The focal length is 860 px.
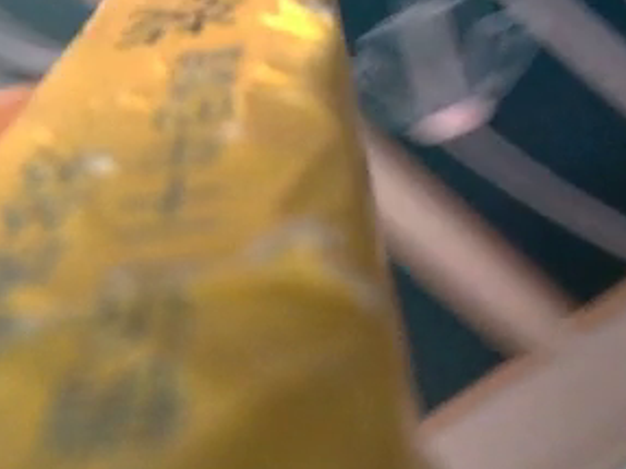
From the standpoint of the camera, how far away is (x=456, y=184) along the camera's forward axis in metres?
0.586

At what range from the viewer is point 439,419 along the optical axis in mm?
684

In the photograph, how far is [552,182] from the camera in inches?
22.61

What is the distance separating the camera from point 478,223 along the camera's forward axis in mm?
597

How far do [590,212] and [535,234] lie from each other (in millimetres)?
36

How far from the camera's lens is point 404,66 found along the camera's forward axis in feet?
1.816

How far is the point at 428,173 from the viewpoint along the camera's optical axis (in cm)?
58.5

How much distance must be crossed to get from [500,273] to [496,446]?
0.159 metres

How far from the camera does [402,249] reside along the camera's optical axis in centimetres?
61.7

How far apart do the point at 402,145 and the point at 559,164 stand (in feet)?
0.324

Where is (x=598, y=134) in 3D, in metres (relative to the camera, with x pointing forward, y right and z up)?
(0.553, 0.173, 0.059)

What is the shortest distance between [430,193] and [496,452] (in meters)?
0.233

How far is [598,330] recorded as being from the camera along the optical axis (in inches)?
24.43

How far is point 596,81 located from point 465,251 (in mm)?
138

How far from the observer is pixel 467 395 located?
2.194ft

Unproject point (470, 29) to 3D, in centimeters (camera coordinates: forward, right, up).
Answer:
(53.6, 9.1, 11.9)

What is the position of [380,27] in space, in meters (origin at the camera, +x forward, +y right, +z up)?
(0.544, 0.039, 0.123)
